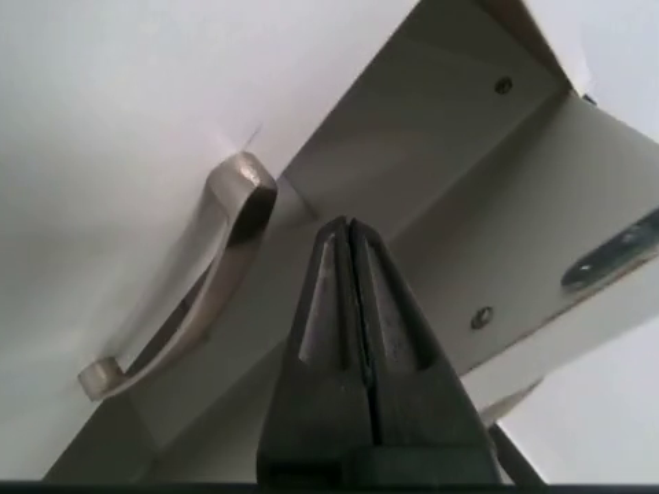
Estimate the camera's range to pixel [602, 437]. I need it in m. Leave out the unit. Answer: 1.23
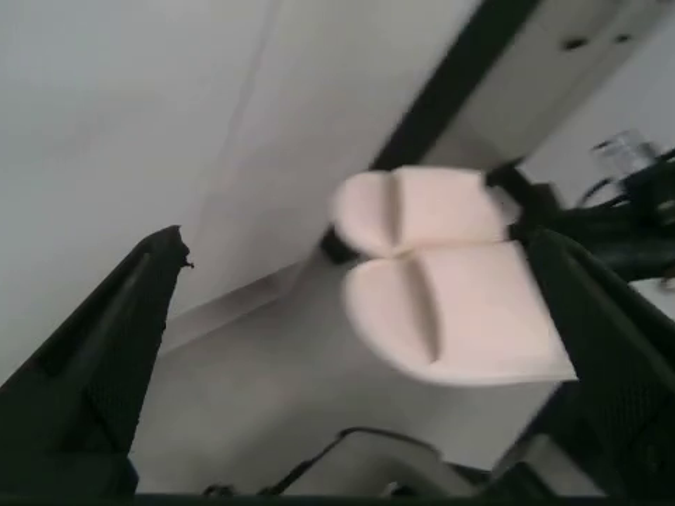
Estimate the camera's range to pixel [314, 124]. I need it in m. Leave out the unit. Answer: 0.43
